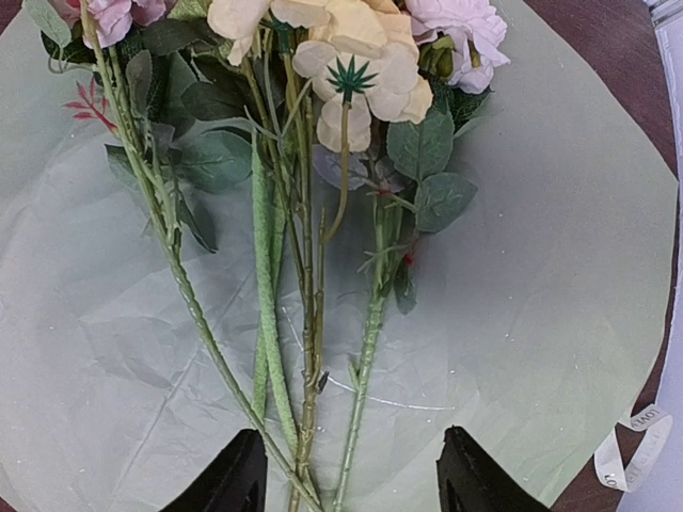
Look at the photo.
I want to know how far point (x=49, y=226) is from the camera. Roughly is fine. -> about 0.16 metres
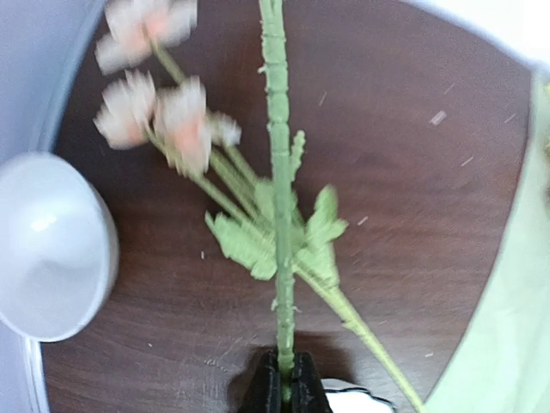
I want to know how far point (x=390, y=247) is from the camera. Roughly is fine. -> about 0.24 metres
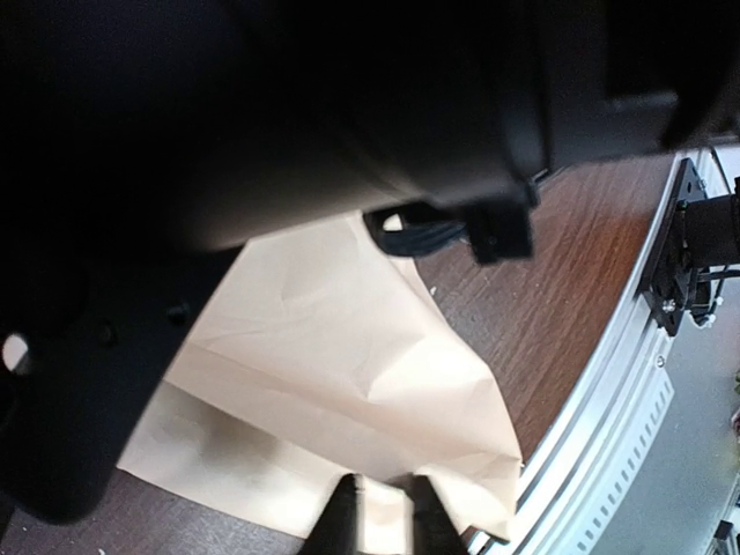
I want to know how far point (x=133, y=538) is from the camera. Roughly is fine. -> about 0.13 metres
